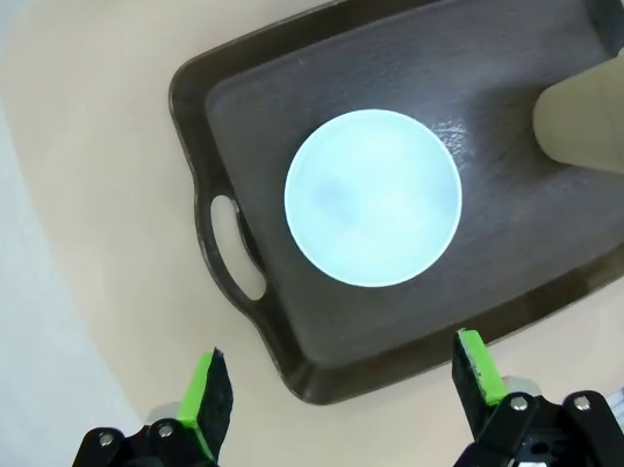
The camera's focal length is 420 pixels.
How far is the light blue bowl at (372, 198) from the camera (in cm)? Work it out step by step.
Actual size: about 13.0 cm
Opposite edges: (373, 109), (373, 287)
Apparent size = 287 - 109 = 178 px
Distance from the camera = focal length * actual size / apparent size = 420 * 13.0 / 178 = 30.7 cm
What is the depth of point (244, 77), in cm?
30.7
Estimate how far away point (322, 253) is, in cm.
30.3
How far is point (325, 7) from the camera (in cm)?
30.0
